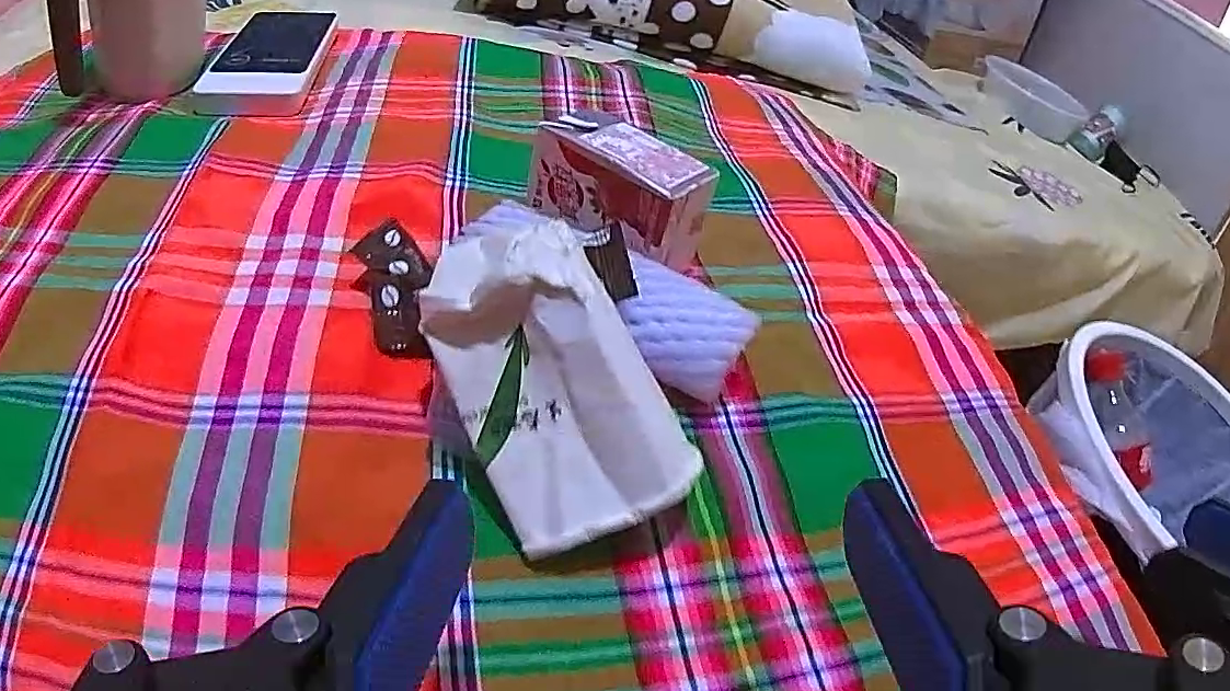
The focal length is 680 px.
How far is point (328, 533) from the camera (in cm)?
16.4
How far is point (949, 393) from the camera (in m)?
0.28
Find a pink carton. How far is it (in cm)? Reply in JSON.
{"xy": [624, 192], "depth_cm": 26.1}
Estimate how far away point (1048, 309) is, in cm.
78.5
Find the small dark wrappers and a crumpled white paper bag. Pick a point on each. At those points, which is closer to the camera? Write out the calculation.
Small dark wrappers: at (390, 275), depth ≈ 22.9 cm
Crumpled white paper bag: at (559, 388), depth ≈ 18.0 cm
Comparison: 18.0 < 22.9
Closer: crumpled white paper bag
